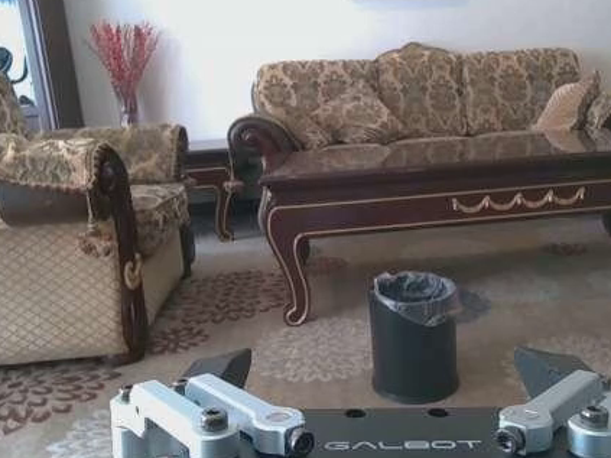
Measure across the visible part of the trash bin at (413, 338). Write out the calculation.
Physical span ≈ 20.3 cm
Opposite edges: (371, 338), (454, 338)
Span in the image = 454 − 371 = 83 px
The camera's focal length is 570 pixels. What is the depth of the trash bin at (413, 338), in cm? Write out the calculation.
Distance = focal length × physical span ÷ span in the image = 570 × 20.3 ÷ 83 = 139.4 cm
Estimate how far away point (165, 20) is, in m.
3.592
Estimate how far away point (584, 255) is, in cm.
245.6
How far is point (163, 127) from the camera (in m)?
2.208
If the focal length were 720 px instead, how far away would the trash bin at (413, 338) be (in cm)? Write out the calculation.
Distance = focal length × physical span ÷ span in the image = 720 × 20.3 ÷ 83 = 176.1 cm
